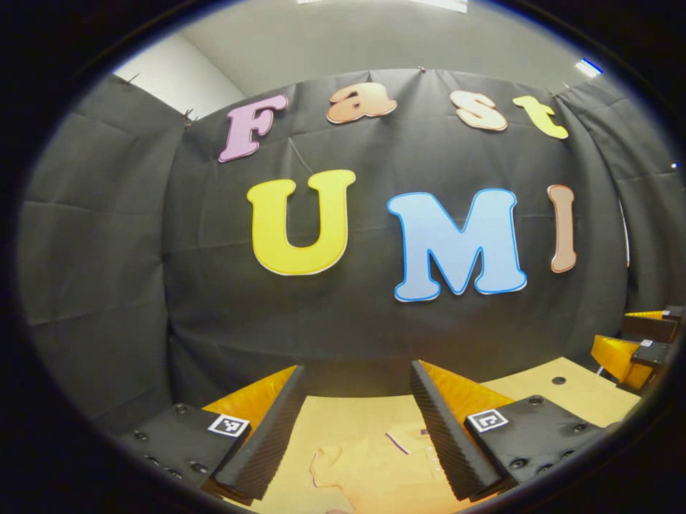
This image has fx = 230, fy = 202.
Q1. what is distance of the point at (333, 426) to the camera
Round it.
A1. 48 centimetres or so.

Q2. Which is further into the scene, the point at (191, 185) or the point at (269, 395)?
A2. Looks like the point at (191, 185).

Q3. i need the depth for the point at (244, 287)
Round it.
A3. Looks like 70 centimetres.

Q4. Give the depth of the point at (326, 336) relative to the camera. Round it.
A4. I'd estimate 65 centimetres.

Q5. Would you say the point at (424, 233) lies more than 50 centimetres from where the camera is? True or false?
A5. True

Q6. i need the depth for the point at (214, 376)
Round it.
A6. 70 centimetres or so.

